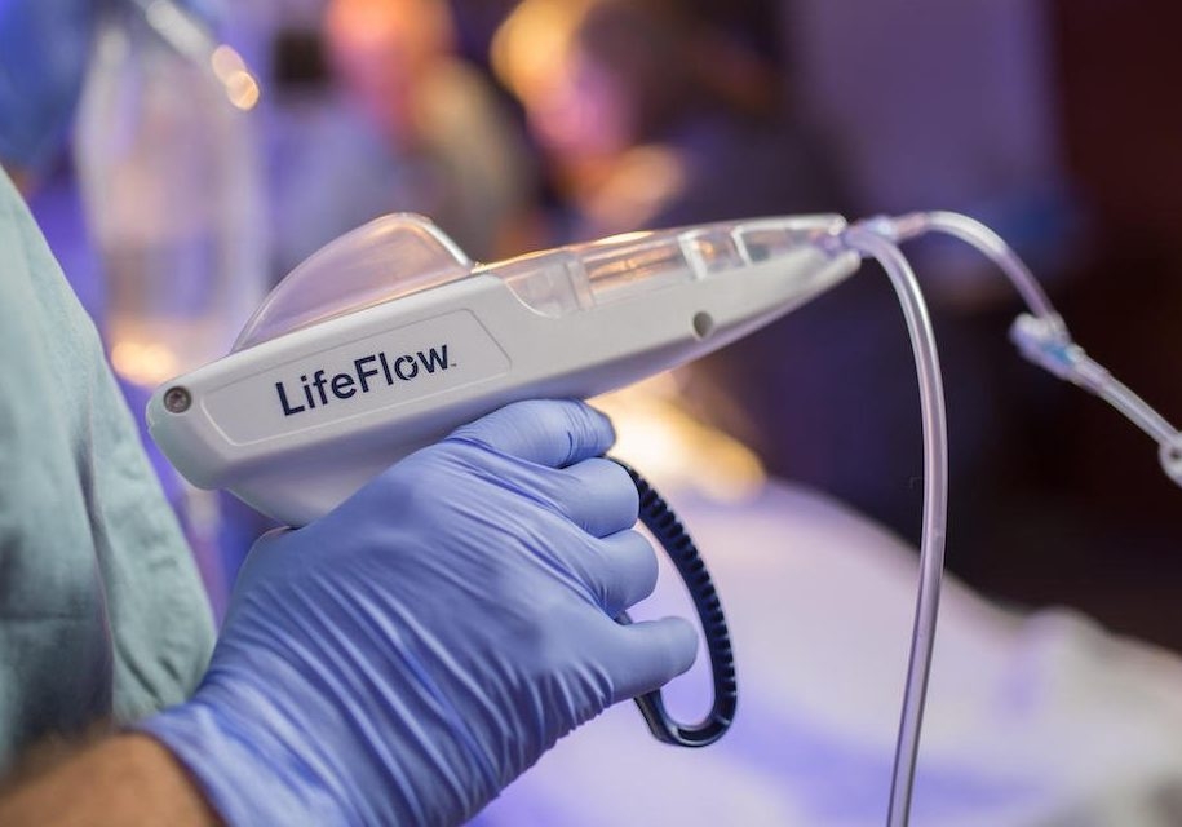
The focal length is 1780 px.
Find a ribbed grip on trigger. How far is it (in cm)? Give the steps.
Position in the image: (707, 618)
Edge pixels: (632, 468), (707, 744)
Span in the image = sqrt((707 - 632)**2 + (744 - 468)**2) = 286 px
Real span ~ 9.1 cm
Distance = focal length * real span / span in the image = 1780 * 9.1 / 286 = 56.6 cm
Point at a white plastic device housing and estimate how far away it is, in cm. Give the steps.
Position in the image: (463, 344)
Edge pixels: (153, 432), (840, 230)
Span in the image = sqrt((840 - 153)**2 + (432 - 230)**2) = 716 px
Real span ~ 22.2 cm
Distance = focal length * real span / span in the image = 1780 * 22.2 / 716 = 55.2 cm
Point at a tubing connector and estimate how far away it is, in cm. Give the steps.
Position in the image: (1057, 350)
Edge pixels: (1014, 319), (1103, 387)
Span in the image = sqrt((1103 - 1014)**2 + (387 - 319)**2) = 112 px
Real span ~ 4.3 cm
Distance = focal length * real span / span in the image = 1780 * 4.3 / 112 = 68.3 cm
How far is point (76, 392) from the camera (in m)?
0.559
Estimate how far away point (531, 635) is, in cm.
52.4
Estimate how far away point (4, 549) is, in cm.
50.8
